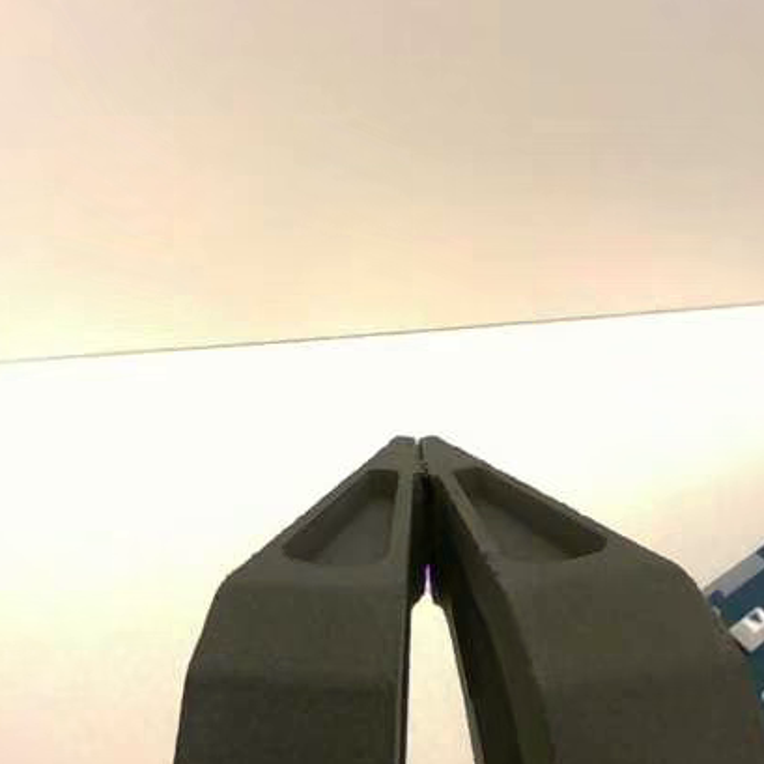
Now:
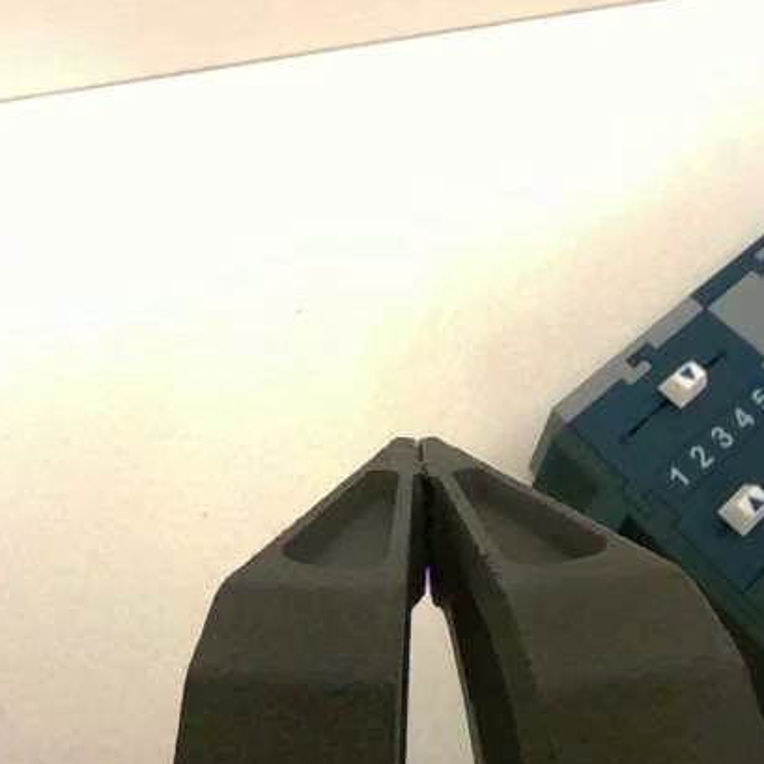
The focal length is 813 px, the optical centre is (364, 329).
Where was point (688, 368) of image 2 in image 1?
[755, 614]
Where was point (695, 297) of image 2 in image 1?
[760, 554]
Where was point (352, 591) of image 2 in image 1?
on the gripper
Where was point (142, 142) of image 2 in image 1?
[271, 392]
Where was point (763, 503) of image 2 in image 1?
out of view
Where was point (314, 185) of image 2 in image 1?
hidden
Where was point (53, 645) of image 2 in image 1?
out of view
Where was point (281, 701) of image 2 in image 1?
on the gripper
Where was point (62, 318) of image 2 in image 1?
[188, 533]
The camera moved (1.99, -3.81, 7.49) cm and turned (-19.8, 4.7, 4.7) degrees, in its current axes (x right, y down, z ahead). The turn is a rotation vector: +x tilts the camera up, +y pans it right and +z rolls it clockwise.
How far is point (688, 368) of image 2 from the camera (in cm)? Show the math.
Same point in image 1: (755, 614)
Lens distortion: small
With the camera's turn undone = (755, 614) rotated by (19.8, -4.7, -4.7) degrees = (668, 291)
Disparity in y = 291 - 368 = -77 px
Pixels from centre = 291 - 329 = -38 px
Depth = (focal length * move down - pixels from centre * move ahead) / disparity = (813 * (-3.81) - (-38) * 7.49) / (-77) = (-3097.53 - (-284.62)) / (-77) = -2812.91 / (-77) = 36.5 cm
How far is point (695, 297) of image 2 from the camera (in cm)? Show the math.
Same point in image 1: (760, 554)
Lens distortion: small
With the camera's turn undone = (760, 554) rotated by (19.8, -4.7, -4.7) degrees = (676, 237)
Disparity in y = 237 - 297 = -60 px
Pixels from centre = 237 - 329 = -92 px
Depth = (focal length * move down - pixels from centre * move ahead) / disparity = (813 * (-3.81) - (-92) * 7.49) / (-60) = (-3097.53 - (-689.08)) / (-60) = -2408.45 / (-60) = 40.1 cm
